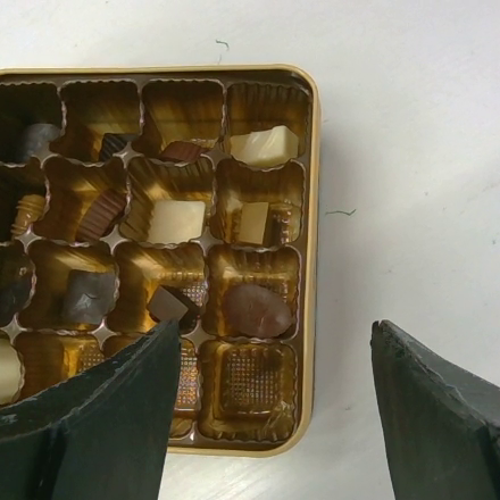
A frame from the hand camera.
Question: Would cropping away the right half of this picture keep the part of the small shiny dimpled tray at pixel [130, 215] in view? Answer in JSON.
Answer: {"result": "yes"}

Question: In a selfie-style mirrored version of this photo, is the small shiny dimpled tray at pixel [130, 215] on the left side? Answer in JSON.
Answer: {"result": "no"}

